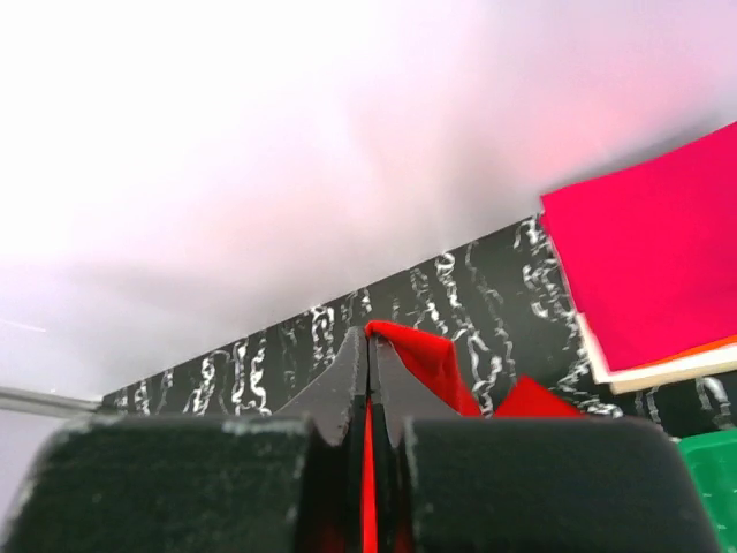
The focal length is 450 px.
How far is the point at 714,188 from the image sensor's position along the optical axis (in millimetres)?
470

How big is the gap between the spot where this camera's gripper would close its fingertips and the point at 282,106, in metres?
0.320

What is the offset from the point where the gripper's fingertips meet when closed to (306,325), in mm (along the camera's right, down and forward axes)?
(-105, 52, 581)

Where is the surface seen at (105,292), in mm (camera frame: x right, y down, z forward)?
(-352, 14, 587)

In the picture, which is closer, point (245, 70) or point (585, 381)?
point (245, 70)

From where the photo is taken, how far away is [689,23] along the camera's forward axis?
0.413 meters

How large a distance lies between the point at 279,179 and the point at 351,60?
0.151 meters

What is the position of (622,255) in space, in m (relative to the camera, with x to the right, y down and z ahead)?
(0.272, -0.029, 0.489)

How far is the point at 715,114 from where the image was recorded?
0.526 m

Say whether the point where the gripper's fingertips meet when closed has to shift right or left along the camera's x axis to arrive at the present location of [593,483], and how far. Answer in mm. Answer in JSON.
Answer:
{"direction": "right", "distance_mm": 17}

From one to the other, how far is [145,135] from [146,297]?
0.290 meters

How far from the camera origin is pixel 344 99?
0.411 meters

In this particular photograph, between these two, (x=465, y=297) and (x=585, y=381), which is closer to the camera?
(x=585, y=381)

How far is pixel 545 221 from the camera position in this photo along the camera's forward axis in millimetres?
557

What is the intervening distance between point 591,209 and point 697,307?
0.514 feet

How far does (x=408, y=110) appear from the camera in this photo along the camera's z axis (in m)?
0.436

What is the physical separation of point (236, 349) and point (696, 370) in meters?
0.651

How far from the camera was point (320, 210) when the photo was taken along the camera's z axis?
537mm

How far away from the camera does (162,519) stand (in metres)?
0.030

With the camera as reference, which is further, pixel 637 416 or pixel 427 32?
pixel 637 416

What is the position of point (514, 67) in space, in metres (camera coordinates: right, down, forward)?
(0.131, -0.199, 0.416)

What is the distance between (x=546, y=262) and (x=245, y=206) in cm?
38.8

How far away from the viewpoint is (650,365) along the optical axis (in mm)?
454

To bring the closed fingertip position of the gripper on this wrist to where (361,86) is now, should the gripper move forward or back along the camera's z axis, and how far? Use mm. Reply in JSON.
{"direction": "forward", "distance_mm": 254}

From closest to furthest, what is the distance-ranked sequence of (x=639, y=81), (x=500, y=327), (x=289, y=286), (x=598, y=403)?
(x=639, y=81), (x=598, y=403), (x=500, y=327), (x=289, y=286)

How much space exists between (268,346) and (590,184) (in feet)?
1.740

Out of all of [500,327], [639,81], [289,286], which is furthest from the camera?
[289,286]
